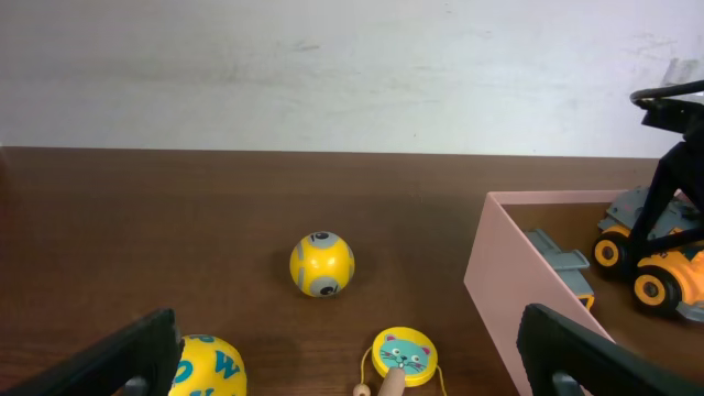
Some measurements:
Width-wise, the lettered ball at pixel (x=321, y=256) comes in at 6 centimeters.
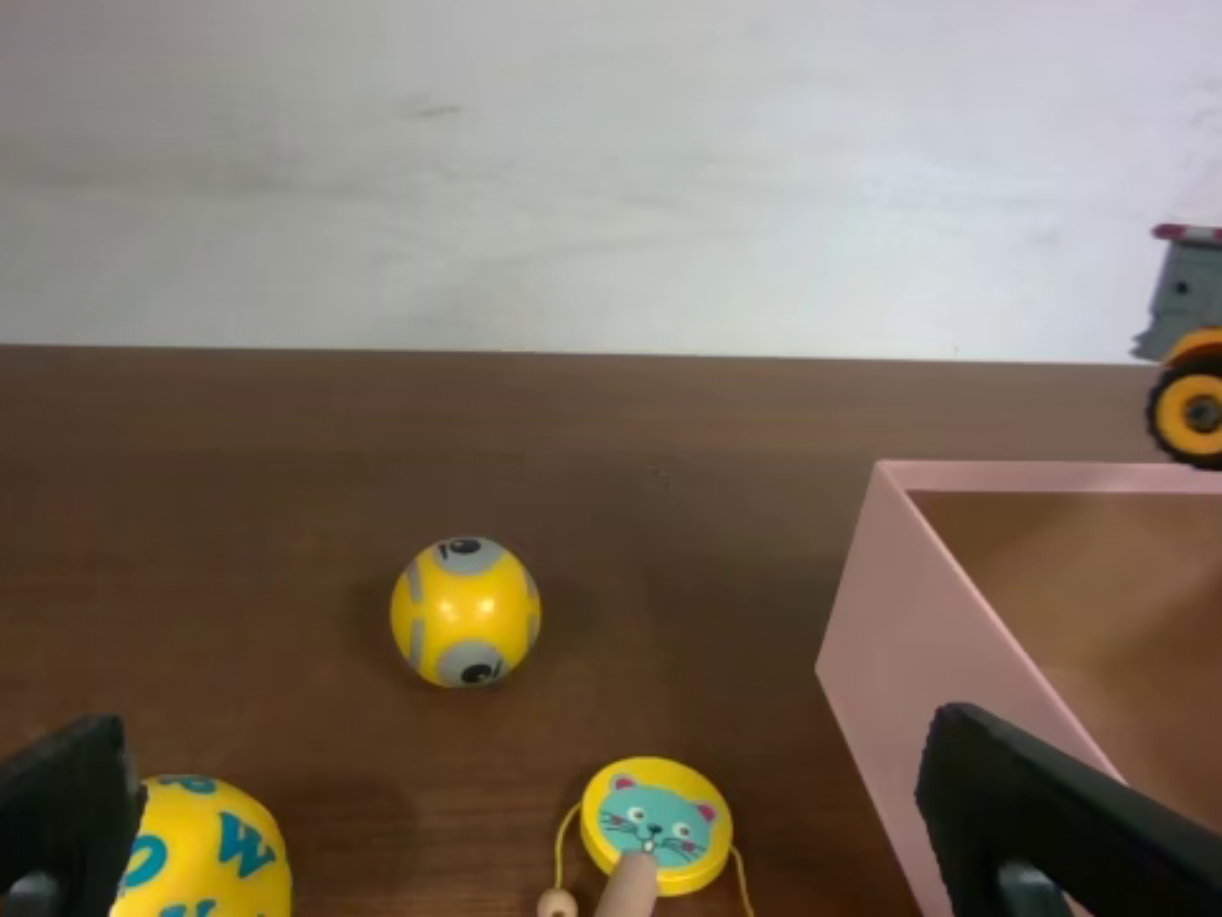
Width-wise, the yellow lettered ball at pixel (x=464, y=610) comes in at 6 centimeters.
